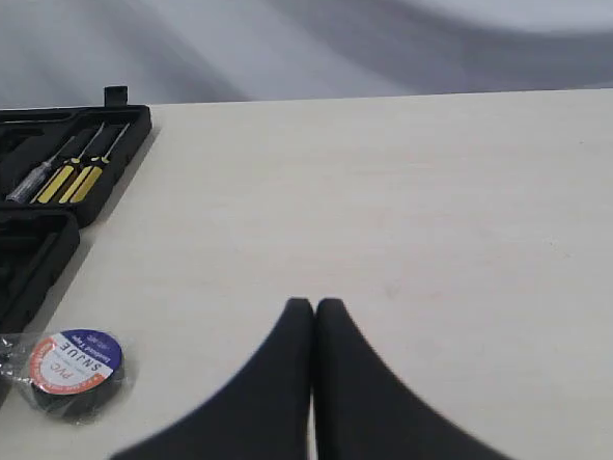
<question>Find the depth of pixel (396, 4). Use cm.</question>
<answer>80.2 cm</answer>
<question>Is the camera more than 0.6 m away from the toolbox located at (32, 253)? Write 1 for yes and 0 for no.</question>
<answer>0</answer>
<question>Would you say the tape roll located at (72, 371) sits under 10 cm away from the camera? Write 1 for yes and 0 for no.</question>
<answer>0</answer>
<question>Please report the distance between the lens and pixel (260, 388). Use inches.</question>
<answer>3.0 in</answer>
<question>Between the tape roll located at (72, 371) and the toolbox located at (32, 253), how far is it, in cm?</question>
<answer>12.6 cm</answer>
